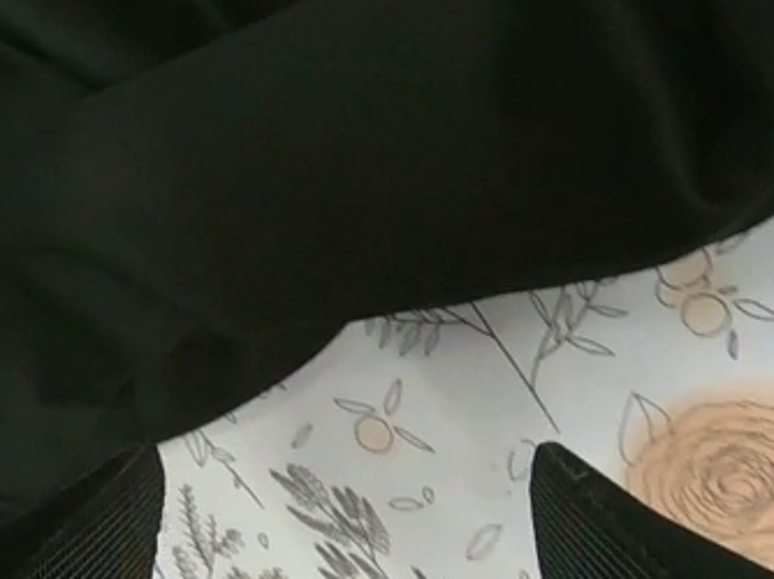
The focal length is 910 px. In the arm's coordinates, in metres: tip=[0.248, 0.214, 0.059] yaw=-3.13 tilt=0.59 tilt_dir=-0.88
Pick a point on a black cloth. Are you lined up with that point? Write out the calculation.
Black cloth: at (216, 72)
Going straight down, the gripper lands at: (437, 351)
Gap right in the image ≈ -0.031 m
Gap up in the image ≈ 0.058 m
Image right, in the arm's axes = (cos(yaw), sin(yaw)) = (cos(-3.13), sin(-3.13)) = (-1.000, -0.012)
Image up, in the arm's axes = (-sin(yaw), cos(yaw)) = (0.012, -1.000)
Move = gap right · image right + gap up · image up = -0.031 · (-1.000, -0.012) + 0.058 · (0.012, -1.000) = (0.032, -0.058) m
Target = tip + move = (0.248, 0.214) + (0.032, -0.058) = (0.280, 0.156) m
Distance to move = √(0.032² + (-0.058)²) = 0.066 m
Lined up (within 0.02 m)? 0.066 ≥ 0.02, so no
